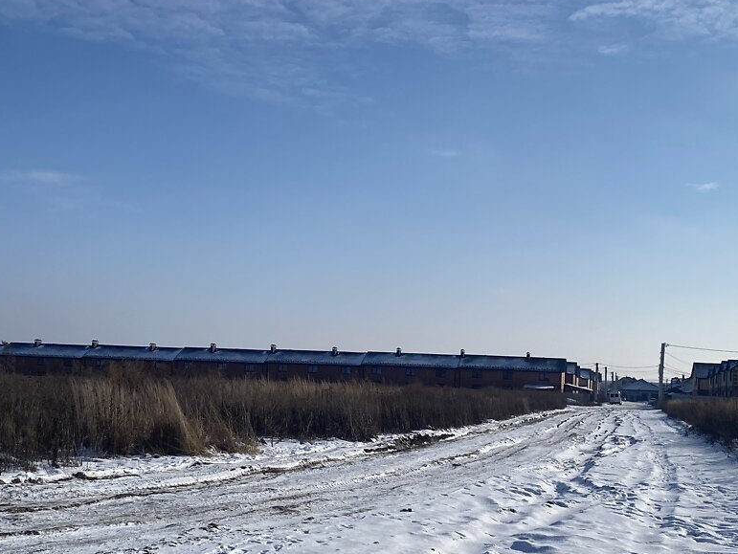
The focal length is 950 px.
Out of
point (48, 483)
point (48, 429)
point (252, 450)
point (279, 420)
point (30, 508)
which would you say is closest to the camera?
point (30, 508)

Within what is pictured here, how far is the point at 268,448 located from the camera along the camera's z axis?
23.4 meters

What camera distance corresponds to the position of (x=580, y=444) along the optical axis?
3019 centimetres

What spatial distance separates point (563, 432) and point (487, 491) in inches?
986

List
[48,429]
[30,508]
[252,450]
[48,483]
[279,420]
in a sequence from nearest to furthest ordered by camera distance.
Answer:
[30,508] < [48,483] < [48,429] < [252,450] < [279,420]

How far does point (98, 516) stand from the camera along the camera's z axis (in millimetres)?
10938

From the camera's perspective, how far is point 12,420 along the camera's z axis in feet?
56.1

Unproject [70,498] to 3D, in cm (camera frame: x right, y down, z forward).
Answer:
(-398, 296, 1252)

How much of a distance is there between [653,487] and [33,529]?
11.1m

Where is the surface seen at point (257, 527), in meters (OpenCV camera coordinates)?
(-1.21, 2.72, 10.13)

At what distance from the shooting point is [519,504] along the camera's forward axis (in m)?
13.5

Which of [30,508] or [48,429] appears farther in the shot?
[48,429]

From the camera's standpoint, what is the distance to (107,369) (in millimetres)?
23359

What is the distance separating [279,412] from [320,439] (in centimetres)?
165

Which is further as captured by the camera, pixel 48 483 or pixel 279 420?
pixel 279 420

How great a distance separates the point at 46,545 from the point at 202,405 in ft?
49.5

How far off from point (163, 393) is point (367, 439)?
897cm

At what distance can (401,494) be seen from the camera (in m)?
14.1

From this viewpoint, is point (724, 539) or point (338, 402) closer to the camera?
point (724, 539)

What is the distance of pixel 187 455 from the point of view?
767 inches

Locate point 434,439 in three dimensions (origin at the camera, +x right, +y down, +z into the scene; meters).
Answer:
(2.11, 5.32, 30.53)

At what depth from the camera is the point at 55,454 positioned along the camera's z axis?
16.8 meters

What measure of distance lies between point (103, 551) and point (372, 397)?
24.8m
